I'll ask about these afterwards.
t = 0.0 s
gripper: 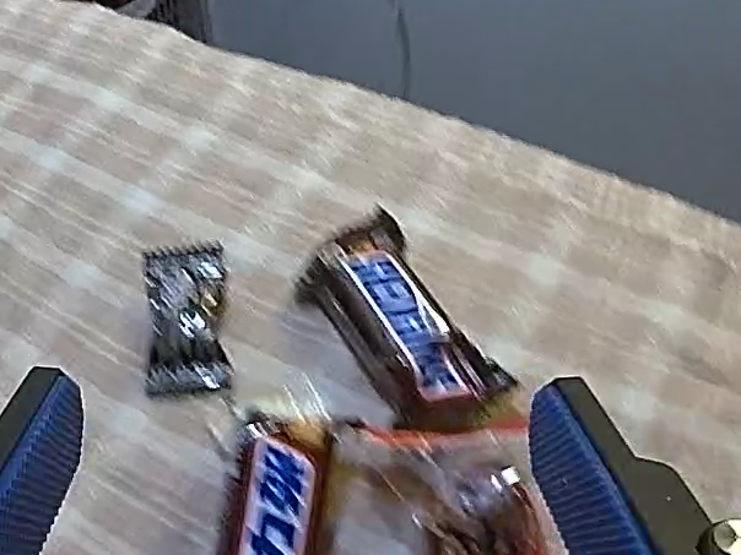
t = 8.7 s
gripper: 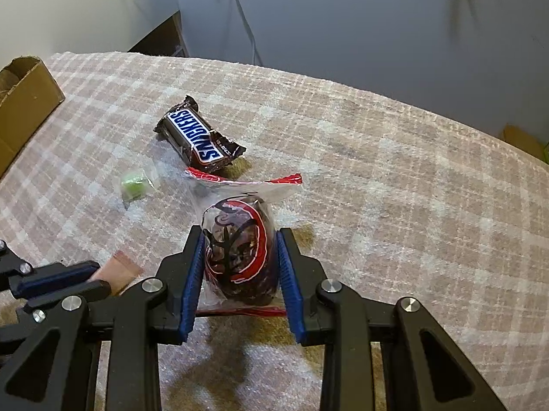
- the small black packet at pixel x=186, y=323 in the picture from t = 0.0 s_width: 1.0 inches.
